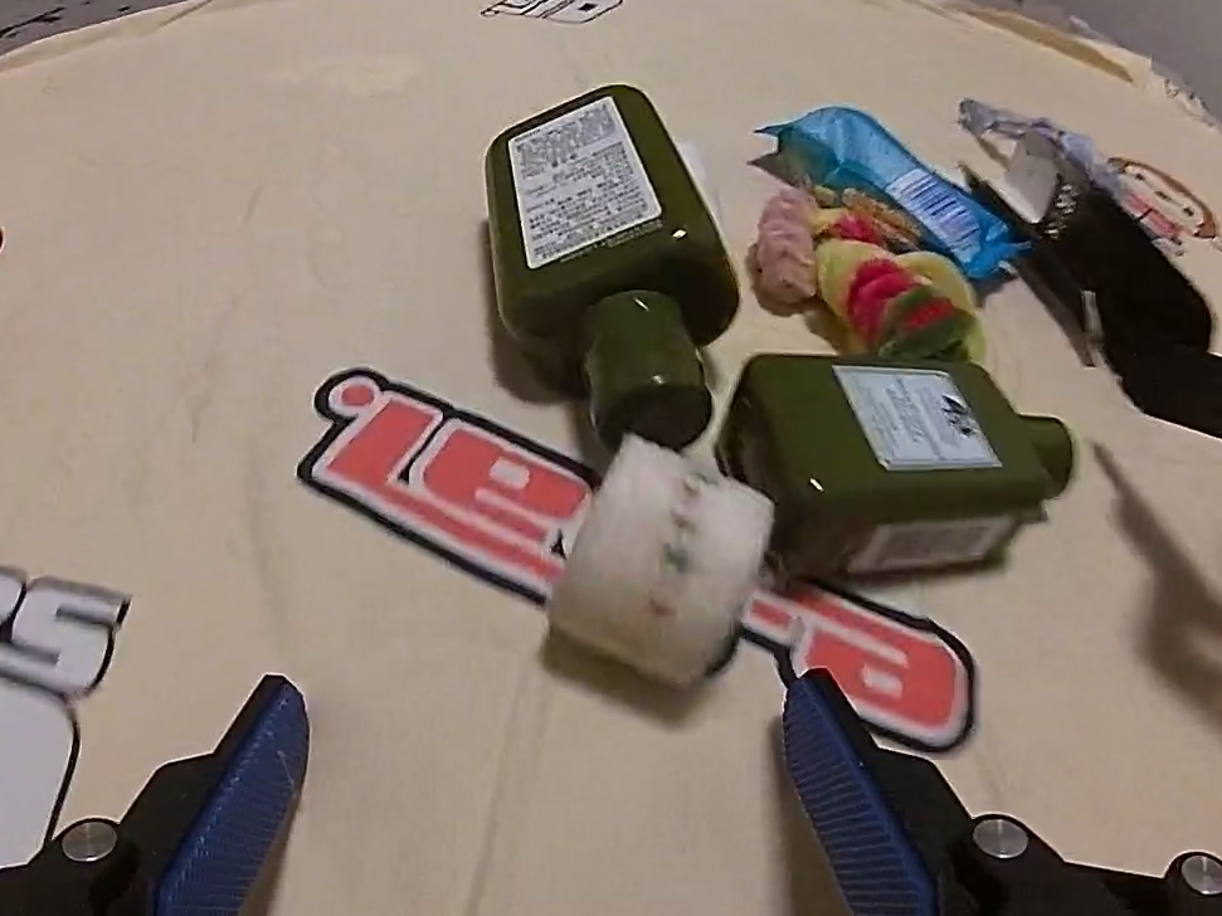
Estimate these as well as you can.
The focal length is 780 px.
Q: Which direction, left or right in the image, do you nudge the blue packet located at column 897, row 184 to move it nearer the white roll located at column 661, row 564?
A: Left
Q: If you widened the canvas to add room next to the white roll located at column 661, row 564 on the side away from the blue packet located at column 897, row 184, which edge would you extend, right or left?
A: Left
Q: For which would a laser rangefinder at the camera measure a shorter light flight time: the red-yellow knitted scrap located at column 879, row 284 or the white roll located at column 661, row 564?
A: The white roll
